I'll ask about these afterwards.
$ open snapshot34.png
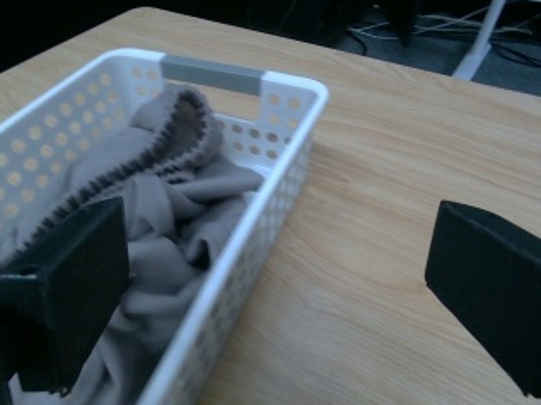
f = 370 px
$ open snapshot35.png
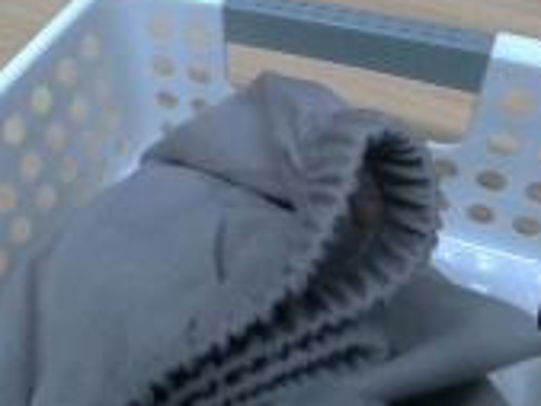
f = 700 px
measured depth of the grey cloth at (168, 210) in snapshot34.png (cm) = 15.7
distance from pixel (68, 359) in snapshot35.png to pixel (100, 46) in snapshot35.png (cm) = 10.8
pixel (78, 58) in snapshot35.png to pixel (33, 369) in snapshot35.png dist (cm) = 9.9
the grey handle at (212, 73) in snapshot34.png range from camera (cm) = 25.1
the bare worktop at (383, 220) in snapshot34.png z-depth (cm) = 25.6
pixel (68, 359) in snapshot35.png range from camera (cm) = 16.9
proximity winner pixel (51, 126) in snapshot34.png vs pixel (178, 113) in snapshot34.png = pixel (178, 113) in snapshot34.png
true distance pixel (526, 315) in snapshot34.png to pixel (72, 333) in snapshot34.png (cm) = 8.3
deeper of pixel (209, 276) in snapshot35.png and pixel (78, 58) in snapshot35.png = pixel (78, 58) in snapshot35.png
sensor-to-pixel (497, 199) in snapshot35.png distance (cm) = 22.4
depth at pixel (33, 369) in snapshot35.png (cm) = 17.7
